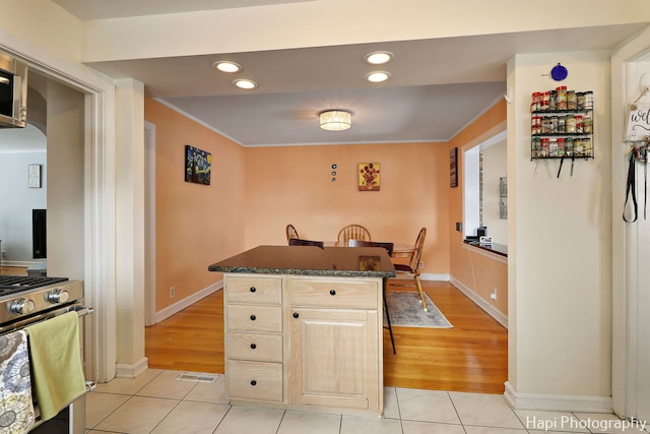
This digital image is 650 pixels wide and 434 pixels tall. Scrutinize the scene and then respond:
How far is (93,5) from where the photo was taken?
5.80 feet

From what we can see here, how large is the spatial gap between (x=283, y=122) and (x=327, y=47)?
89.6 inches

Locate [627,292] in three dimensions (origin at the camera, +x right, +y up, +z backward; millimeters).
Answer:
(1562, -389, -1622)

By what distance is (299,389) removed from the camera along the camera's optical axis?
1689 millimetres

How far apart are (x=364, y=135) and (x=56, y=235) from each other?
3623mm

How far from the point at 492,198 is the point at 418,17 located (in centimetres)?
296

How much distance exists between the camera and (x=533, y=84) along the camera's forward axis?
176cm

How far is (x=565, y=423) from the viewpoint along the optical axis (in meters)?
1.65

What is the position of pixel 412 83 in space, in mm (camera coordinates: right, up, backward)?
(597, 905, -2133)

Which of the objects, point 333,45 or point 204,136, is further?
point 204,136

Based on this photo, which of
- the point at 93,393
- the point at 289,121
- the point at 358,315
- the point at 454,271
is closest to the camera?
the point at 358,315

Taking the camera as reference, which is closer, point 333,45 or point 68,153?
point 333,45

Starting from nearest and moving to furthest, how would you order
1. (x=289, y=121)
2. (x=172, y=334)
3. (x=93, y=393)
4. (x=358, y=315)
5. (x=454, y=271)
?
(x=358, y=315)
(x=93, y=393)
(x=172, y=334)
(x=289, y=121)
(x=454, y=271)

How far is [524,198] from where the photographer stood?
5.81 ft

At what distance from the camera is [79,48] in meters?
1.90

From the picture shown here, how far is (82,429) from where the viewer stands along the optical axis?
48.4 inches

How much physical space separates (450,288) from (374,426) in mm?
3155

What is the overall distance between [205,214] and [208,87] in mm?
2008

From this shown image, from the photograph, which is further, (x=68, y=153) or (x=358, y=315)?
(x=68, y=153)

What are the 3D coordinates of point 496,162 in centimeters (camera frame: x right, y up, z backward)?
(215, 69, -394)

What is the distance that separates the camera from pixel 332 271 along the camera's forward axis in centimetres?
158

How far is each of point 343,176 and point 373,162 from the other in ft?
1.67

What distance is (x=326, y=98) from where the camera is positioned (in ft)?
9.98
